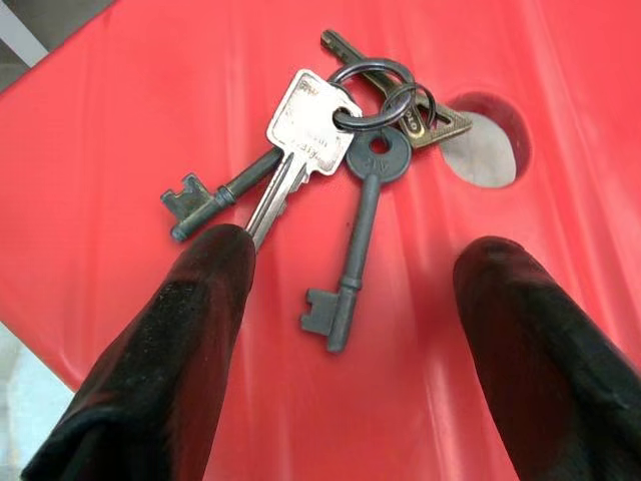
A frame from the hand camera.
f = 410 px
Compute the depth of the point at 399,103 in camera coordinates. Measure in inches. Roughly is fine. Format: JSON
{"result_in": 4}
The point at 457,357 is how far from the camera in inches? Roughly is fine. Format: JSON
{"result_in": 4}
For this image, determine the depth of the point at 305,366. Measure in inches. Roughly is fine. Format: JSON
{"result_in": 4}
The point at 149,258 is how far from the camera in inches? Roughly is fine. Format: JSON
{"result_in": 4}
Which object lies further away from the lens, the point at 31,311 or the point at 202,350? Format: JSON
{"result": "point at 31,311"}
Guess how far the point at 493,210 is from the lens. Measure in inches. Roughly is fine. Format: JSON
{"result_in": 5}
